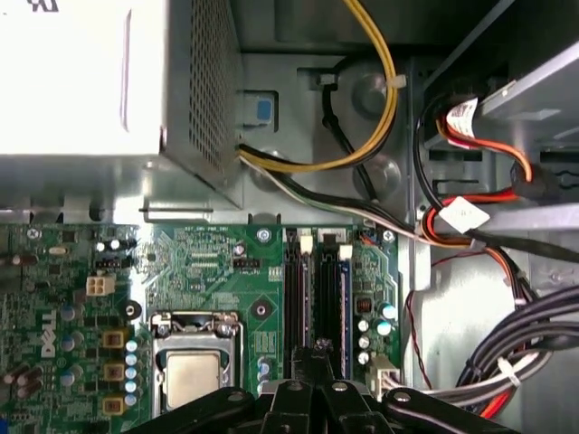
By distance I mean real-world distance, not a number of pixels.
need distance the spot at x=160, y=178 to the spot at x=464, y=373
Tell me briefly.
I get 16.2 cm.
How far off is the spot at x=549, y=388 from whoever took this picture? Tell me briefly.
The camera is 23.1 cm from the spot at x=549, y=388.
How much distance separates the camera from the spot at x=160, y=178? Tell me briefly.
Close to 9.9 cm.
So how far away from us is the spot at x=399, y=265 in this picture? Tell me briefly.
22.0 cm, roughly.
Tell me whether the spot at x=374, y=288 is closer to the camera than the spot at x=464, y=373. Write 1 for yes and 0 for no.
0
